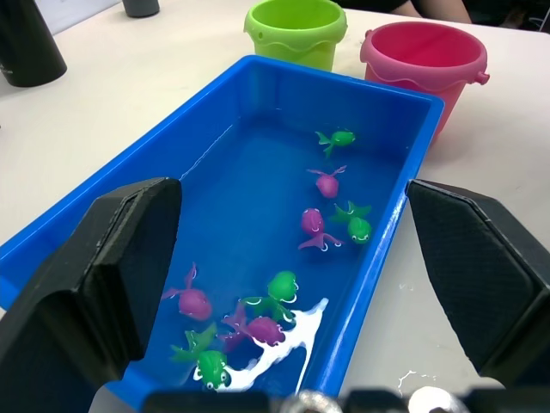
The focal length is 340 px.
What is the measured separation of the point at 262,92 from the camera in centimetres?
35.9

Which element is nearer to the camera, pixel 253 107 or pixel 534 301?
pixel 534 301

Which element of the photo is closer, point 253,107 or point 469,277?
point 469,277

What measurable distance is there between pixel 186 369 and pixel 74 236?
169mm

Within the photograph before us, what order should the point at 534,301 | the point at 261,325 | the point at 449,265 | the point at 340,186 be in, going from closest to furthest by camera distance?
the point at 534,301
the point at 449,265
the point at 261,325
the point at 340,186

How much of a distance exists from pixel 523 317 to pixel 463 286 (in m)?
0.015

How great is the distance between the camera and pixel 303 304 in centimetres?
22.6

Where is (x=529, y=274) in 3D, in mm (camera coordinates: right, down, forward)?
(45, 13, 57)

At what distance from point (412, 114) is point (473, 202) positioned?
25.5cm

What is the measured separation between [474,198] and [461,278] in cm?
1.8

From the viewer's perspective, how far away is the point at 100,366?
0.063m

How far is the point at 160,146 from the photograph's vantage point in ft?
0.885

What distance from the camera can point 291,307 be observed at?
0.224 meters

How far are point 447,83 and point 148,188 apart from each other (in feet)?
1.047

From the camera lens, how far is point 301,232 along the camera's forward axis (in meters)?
0.268

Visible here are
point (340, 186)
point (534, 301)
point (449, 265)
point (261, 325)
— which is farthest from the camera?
point (340, 186)

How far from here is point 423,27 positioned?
37.0 centimetres

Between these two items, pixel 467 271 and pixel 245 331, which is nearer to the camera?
pixel 467 271

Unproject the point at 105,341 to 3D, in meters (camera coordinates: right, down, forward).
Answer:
(-0.030, 0.026, 0.061)

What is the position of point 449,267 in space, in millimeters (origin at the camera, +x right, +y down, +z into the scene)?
(42, 16, 78)

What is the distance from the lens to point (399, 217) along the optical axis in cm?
20.1

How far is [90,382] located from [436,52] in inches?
17.08

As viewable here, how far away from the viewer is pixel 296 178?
0.316 meters
